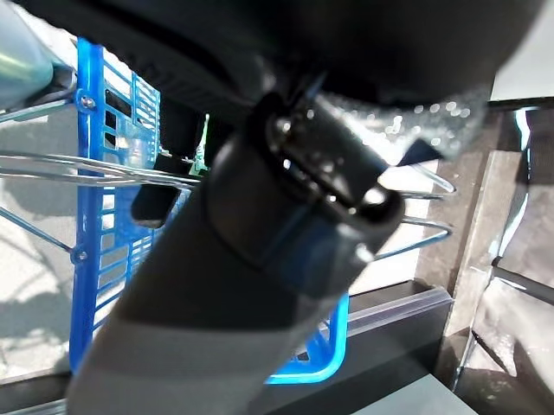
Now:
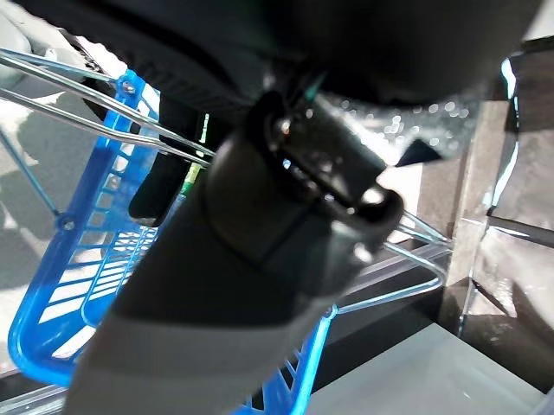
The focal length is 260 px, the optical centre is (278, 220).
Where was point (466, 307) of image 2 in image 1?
[464, 359]
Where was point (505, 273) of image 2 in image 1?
[508, 329]
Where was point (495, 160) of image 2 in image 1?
[504, 210]
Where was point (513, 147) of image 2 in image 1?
[523, 198]
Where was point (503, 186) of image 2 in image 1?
[510, 236]
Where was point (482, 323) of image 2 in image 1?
[480, 379]
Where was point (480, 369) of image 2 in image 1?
out of view
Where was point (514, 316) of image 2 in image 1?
[514, 374]
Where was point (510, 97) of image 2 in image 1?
[523, 148]
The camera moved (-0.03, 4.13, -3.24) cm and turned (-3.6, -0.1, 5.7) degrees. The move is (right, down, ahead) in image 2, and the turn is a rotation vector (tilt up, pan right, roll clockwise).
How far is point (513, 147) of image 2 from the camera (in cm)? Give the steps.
In image 1: (523, 198)
Lens distortion: small
Corrected for the turn = (523, 198) rotated by (3.6, 0.1, -5.7) degrees = (522, 157)
Shift in y = 157 - 147 = 10 px
Pixels from centre = 157 - 220 = -63 px
Depth = (focal length * move down - pixels from centre * move ahead) / shift = (260 * 4.13 - (-63) * (-3.24)) / 10 = (1073.8 - 204.12) / 10 = 869.68 / 10 = 87.0 cm
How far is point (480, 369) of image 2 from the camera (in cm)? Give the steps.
In image 1: out of view, so can't triangulate
Estimated depth ~ 77.6 cm
